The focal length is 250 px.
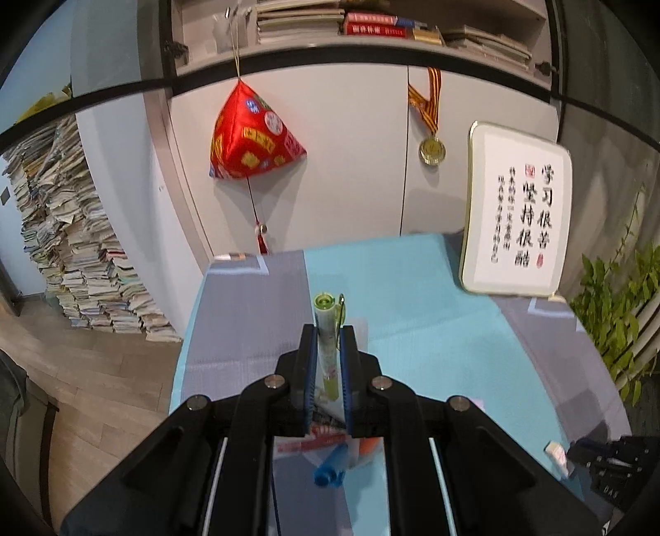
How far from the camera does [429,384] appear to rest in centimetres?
23.1

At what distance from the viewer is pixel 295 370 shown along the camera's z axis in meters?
0.085

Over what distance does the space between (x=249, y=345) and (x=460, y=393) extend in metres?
0.244

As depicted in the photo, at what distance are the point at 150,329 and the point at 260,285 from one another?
0.860m

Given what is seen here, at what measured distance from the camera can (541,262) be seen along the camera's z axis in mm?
281

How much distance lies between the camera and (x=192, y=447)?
0.047m

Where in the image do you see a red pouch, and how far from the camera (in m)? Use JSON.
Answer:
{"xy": [252, 136], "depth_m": 0.349}

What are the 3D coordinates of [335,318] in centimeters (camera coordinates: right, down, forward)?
(0.2, 2.5, 12.8)

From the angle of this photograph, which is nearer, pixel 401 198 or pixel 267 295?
pixel 267 295

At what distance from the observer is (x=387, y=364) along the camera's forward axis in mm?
255

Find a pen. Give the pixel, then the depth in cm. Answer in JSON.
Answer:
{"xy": [326, 318], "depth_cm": 12.4}

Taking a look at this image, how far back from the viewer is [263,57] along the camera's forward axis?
14.33 inches

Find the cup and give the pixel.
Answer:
(351, 454)

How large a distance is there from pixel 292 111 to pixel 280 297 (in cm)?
36.9

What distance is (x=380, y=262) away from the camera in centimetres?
38.0

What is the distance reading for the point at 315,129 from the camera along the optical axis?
0.466 meters

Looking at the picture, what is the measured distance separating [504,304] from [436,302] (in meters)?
0.108

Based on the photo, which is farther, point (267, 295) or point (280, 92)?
point (280, 92)

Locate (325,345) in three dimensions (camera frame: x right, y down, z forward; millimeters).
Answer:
(-3, 40, 127)

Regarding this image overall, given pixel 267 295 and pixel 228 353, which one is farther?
pixel 267 295
